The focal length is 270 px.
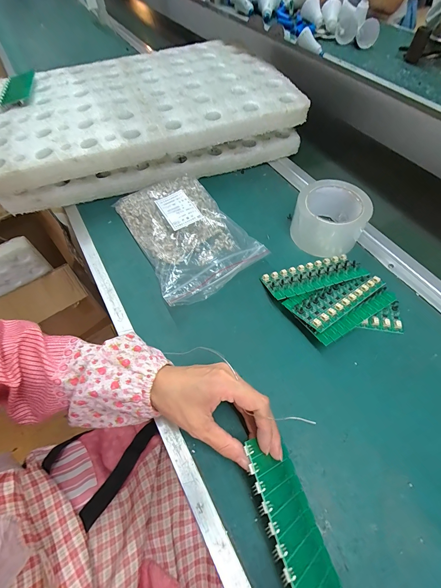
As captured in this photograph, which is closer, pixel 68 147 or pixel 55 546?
pixel 55 546

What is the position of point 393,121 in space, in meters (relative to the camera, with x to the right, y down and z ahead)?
(0.321, -0.321, 0.497)

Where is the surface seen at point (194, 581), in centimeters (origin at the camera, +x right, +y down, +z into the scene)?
(-3.4, 36.6, 34.1)

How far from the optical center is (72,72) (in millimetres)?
617

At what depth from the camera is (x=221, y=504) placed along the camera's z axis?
25.4 cm

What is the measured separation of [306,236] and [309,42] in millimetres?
785

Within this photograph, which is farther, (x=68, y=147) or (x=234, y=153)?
(x=234, y=153)

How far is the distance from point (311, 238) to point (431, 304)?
0.188 meters

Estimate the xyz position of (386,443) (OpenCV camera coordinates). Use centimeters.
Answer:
(17.6, 15.9, 28.4)

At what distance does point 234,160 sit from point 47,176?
0.321m

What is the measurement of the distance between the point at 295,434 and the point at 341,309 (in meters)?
0.156

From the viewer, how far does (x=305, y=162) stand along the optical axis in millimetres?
558

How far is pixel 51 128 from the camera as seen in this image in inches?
17.97

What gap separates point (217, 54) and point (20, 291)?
2.694 ft

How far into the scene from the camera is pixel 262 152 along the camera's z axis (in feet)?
1.698

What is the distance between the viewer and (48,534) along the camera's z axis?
0.894 ft

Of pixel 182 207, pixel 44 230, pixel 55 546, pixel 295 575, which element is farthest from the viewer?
pixel 44 230

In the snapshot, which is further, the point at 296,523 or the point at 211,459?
the point at 211,459

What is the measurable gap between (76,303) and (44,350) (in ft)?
1.990

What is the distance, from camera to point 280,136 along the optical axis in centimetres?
53.2

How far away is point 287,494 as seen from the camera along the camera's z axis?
0.786 feet

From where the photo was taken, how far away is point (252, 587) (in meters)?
0.227

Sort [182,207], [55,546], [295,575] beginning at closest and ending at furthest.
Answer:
[295,575] < [55,546] < [182,207]
